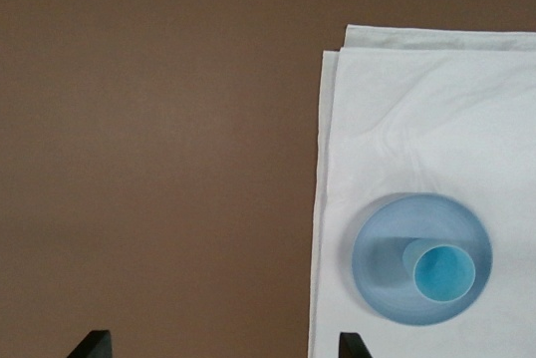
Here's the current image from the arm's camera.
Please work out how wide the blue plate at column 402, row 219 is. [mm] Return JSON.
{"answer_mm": 199}
